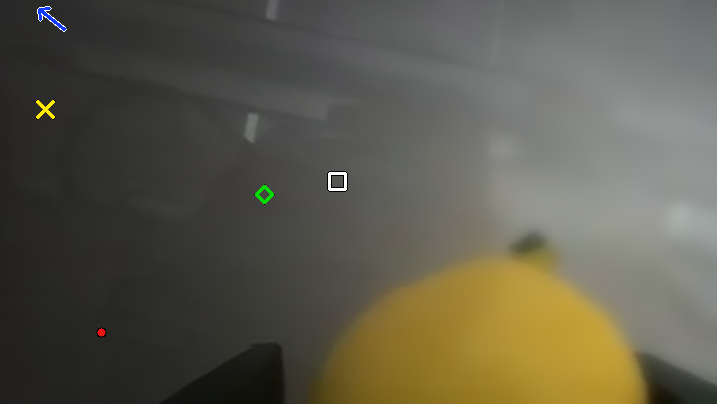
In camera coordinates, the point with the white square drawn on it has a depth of 13 cm.
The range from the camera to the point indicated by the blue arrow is 13 cm.
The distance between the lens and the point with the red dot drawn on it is 13 cm.
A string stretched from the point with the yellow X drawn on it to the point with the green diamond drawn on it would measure 4 cm.
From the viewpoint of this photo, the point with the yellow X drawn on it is 13 cm away.
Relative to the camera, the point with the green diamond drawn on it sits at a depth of 13 cm.
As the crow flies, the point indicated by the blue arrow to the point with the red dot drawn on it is 6 cm.
